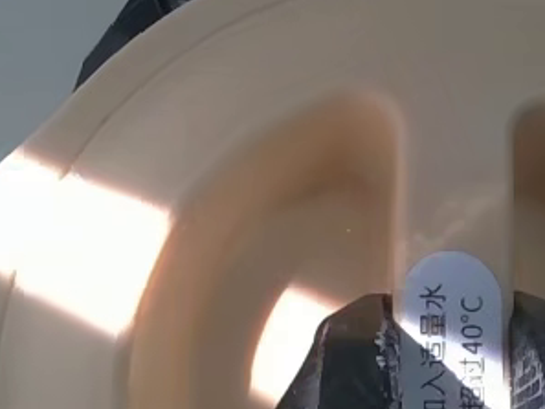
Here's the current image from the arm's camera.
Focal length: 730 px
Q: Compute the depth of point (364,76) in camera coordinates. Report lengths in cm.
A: Roughly 10.3cm.
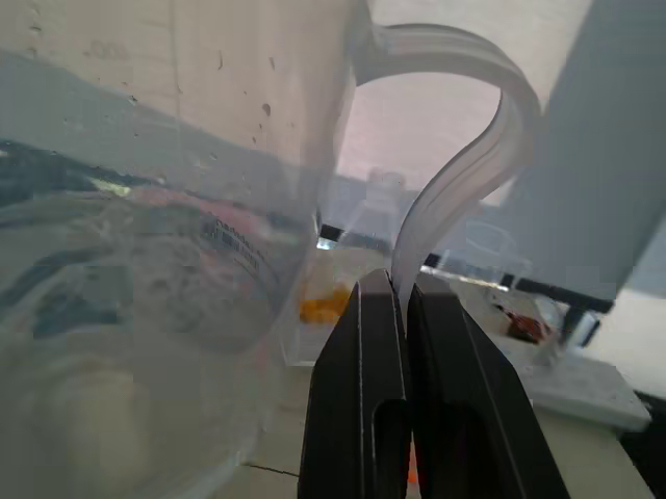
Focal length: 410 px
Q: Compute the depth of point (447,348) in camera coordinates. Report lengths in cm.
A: Roughly 6.8cm.
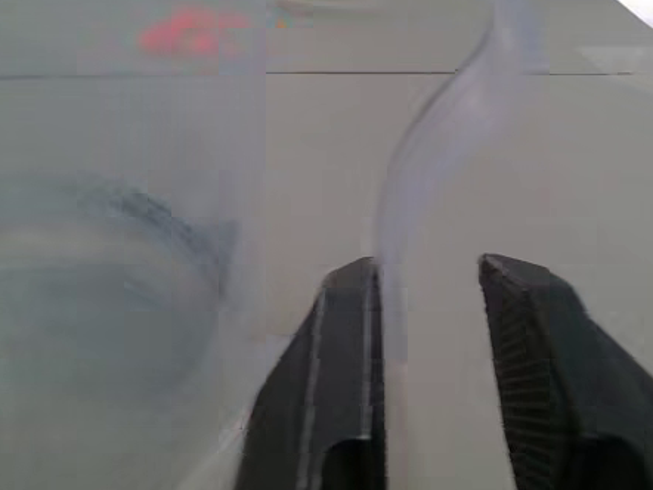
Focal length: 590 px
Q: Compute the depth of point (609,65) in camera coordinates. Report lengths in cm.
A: Roughly 27.1cm.
